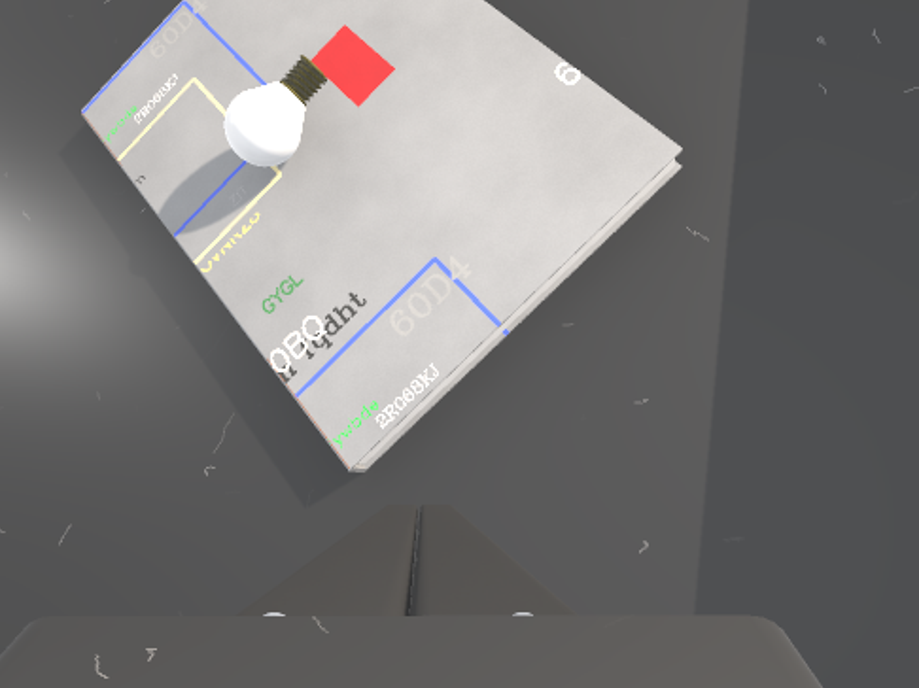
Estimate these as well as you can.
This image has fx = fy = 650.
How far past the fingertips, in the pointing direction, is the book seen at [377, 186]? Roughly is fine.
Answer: The axial distance from the jaws to the book seen at [377, 186] is 14 cm.
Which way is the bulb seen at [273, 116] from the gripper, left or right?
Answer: Relative to the gripper, the bulb seen at [273, 116] is on the left.
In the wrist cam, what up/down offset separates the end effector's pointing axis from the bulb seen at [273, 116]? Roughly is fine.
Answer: The vertical component of the bulb seen at [273, 116]'s offset from the gripper axis, in the wrist image, is 9 cm up.
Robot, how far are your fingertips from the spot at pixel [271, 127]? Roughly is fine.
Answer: The Euclidean distance from the gripper fingertips to the spot at pixel [271, 127] is 17 cm.
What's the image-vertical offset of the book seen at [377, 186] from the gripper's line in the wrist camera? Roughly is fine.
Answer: To line the gripper up with the book seen at [377, 186] in its own frame, it must move 6 cm up.
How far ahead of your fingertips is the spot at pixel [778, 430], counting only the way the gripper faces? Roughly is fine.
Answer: The remaining forward travel before the fingers are even with the spot at pixel [778, 430] is 6 cm.
